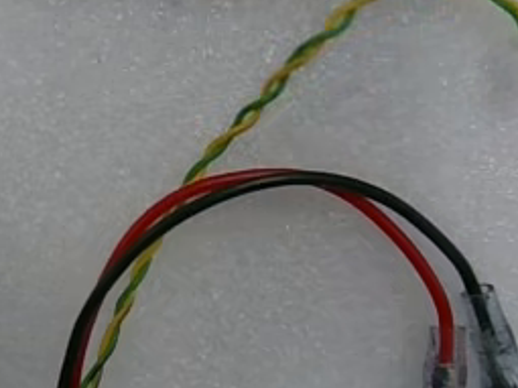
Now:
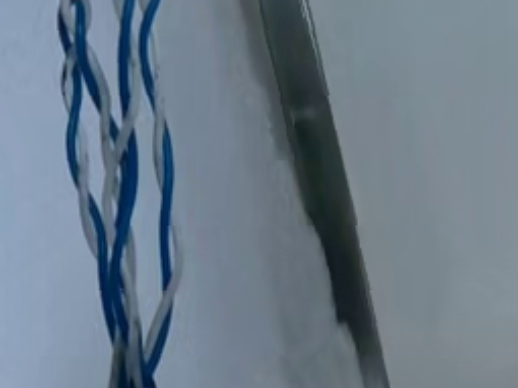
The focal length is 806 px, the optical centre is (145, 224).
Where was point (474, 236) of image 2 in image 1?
out of view
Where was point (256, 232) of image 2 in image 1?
out of view
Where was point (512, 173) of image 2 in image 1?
out of view
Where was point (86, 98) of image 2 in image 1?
out of view
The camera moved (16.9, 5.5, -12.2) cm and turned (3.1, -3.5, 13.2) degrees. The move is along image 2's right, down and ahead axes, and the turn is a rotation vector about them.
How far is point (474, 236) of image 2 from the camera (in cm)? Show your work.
Same point in image 1: out of view, so can't triangulate
Depth by eye ≈ 23.5 cm
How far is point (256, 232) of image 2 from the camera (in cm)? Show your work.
Same point in image 1: out of view, so can't triangulate
Depth by eye ≈ 23.4 cm
